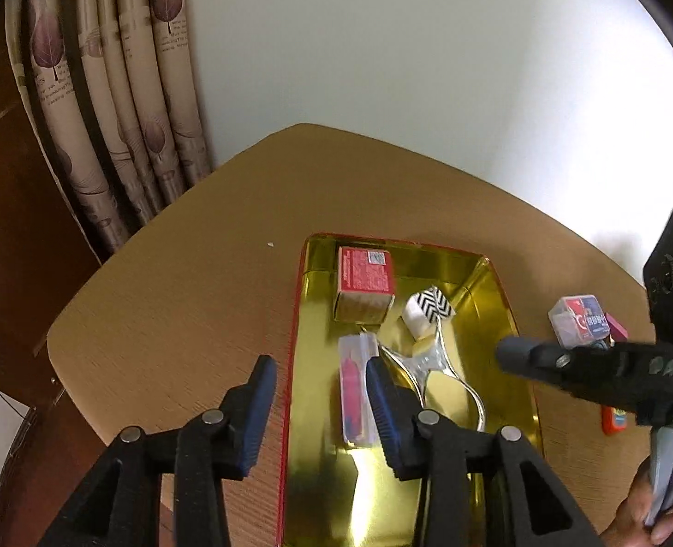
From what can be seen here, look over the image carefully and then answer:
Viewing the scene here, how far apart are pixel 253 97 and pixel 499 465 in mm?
727

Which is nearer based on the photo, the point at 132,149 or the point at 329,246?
the point at 329,246

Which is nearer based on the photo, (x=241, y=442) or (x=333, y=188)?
(x=241, y=442)

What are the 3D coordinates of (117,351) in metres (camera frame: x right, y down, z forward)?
(-0.202, 0.070, 0.201)

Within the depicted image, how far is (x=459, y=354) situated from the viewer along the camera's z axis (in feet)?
0.753

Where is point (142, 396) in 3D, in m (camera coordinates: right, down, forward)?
(-0.160, 0.101, 0.181)

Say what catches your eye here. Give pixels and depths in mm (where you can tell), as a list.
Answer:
- clear red-and-blue box [579,321]
- zigzag-patterned block [431,314]: 219 mm
- red box [364,275]: 216 mm
- shiny metal clip [426,363]: 221 mm

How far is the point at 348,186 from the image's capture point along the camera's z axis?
1.286ft

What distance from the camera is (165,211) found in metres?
0.326

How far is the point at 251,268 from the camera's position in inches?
10.95

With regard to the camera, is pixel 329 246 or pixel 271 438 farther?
pixel 329 246

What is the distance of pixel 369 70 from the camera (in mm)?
421

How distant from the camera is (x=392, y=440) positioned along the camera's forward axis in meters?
0.073

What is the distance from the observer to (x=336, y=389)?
0.676 ft

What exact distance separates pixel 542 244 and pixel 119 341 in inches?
22.31

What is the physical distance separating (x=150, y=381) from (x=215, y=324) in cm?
8.0

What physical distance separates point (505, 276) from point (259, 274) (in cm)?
28.9

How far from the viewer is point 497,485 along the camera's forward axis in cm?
5.1
